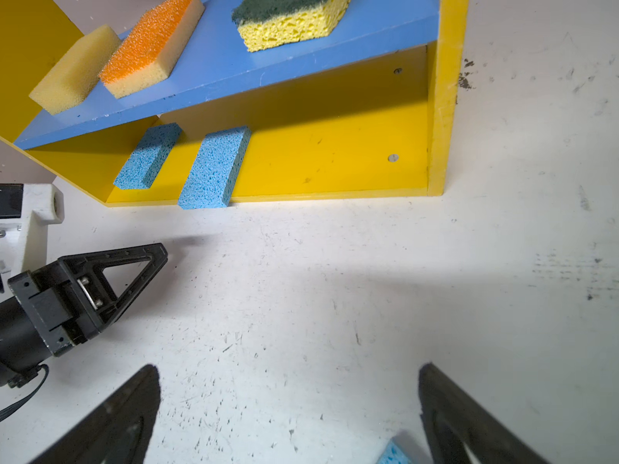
Relative to the camera, pixel (105, 389) sits at a depth of twenty-six centimetres.
From the camera's viewpoint, the farther of pixel (33, 292) and pixel (215, 211) is pixel (215, 211).
As far as I can tell, pixel (36, 59) is thirty-three centimetres from the camera.
From pixel (36, 59) to pixel (385, 276) it is fifty-two centimetres.
The camera sees pixel (385, 276) at a depth of twenty-three centimetres.
